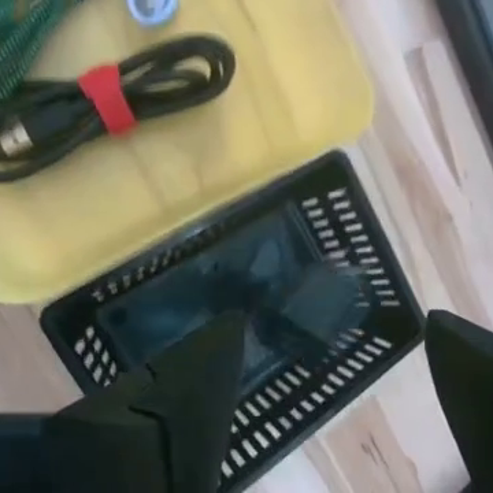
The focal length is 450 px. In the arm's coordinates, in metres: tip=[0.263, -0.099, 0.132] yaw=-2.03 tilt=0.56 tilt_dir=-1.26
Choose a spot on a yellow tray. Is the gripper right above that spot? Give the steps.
Yellow tray: pixel (184, 173)
Going straight down, the gripper lands at: (203, 288)
Error right in the picture: about -0.010 m
Error up in the picture: about 0.063 m
Picture right, in the arm's axes = (cos(yaw), sin(yaw)) = (cos(-2.03), sin(-2.03)) = (-0.443, -0.896)
Picture up, in the arm's axes = (-sin(yaw), cos(yaw)) = (0.896, -0.443)
Move = error right * picture right + error up * picture up = -0.010 * (-0.443, -0.896) + 0.063 * (0.896, -0.443) = (0.061, -0.019) m
New position = tip + move = (0.263, -0.099) + (0.061, -0.019) = (0.324, -0.118) m
Length of the move = sqrt(0.061^2 + (-0.019)^2) = 0.064 m
Lined up (within 0.02 m)? 0.064 >= 0.02, so no
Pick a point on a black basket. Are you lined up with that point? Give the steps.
Black basket: pixel (291, 385)
Going straight down, the gripper lands at: (203, 288)
Error right in the picture: about 0.044 m
Error up in the picture: about -0.052 m
Picture right, in the arm's axes = (cos(yaw), sin(yaw)) = (cos(-2.03), sin(-2.03)) = (-0.443, -0.896)
Picture up, in the arm's axes = (-sin(yaw), cos(yaw)) = (0.896, -0.443)
Move = error right * picture right + error up * picture up = 0.044 * (-0.443, -0.896) + (-0.052) * (0.896, -0.443) = (-0.066, -0.016) m
New position = tip + move = (0.263, -0.099) + (-0.066, -0.016) = (0.197, -0.115) m
Length of the move = sqrt((-0.066)^2 + (-0.016)^2) = 0.068 m
Lined up (within 0.02 m)? 0.068 >= 0.02, so no
